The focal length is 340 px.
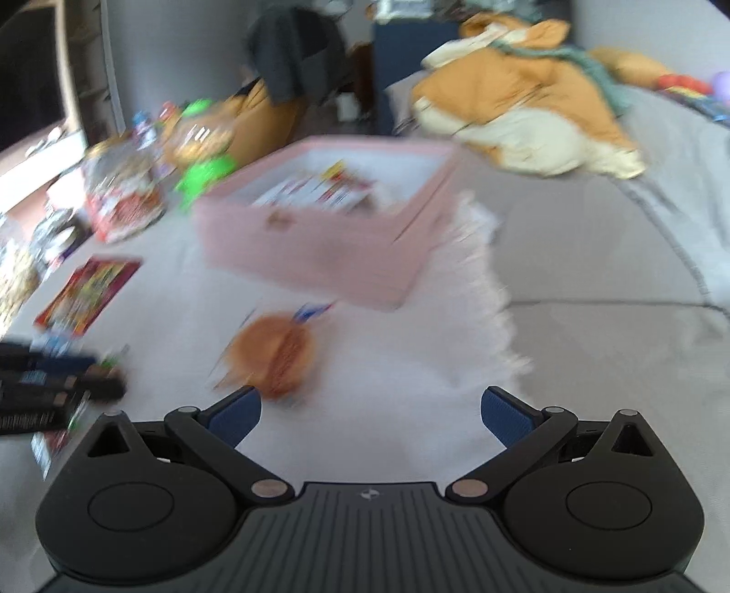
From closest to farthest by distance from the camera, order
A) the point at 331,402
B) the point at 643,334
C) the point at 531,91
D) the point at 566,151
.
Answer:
the point at 331,402, the point at 643,334, the point at 566,151, the point at 531,91

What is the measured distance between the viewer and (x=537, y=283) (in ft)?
1.31

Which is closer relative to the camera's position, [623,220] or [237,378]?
[237,378]

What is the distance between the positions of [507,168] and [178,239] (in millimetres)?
644

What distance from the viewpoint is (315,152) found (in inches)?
15.55

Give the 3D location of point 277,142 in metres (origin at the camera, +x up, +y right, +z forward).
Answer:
(0.816, -0.455, 1.489)

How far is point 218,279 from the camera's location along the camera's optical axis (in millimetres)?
280

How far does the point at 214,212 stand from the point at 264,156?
149.4 centimetres

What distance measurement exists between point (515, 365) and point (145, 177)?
19.09 inches

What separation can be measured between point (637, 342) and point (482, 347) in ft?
0.81

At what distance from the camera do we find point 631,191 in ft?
1.89

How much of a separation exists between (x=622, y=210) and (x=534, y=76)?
57.8cm

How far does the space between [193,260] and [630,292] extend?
548 mm

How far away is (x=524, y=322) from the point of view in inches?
13.56

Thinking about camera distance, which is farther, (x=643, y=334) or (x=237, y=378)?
(x=643, y=334)

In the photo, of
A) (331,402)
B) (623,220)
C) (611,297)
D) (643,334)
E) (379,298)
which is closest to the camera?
(331,402)

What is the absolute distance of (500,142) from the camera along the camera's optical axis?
68.0cm

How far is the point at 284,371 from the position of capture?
173 mm

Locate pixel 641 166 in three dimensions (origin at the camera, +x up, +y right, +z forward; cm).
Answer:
(37.1, 71.2, 62.1)

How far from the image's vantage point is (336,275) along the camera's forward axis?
0.789ft

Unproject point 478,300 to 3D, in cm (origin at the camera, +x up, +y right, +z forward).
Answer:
(0.5, 7.9, 23.9)

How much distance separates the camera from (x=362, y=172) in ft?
1.26
